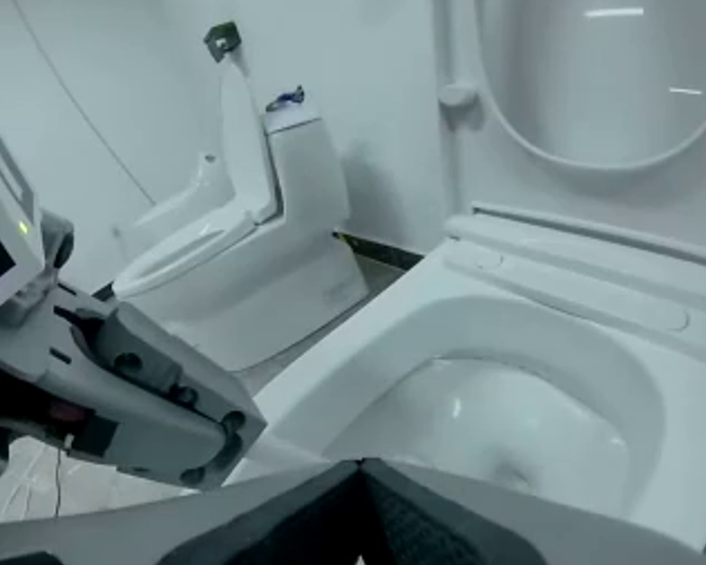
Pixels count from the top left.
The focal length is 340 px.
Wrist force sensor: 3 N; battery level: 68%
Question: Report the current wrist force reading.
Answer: 3 N

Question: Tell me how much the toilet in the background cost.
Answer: The photo can't show its price.

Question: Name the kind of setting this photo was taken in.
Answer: A room with toilets and white walls.

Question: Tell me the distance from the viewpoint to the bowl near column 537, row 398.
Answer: 363 mm

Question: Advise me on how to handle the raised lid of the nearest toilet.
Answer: Grip it by the edge and lower it slowly so that it doesn't slam.

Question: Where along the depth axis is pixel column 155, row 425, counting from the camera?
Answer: 122 mm

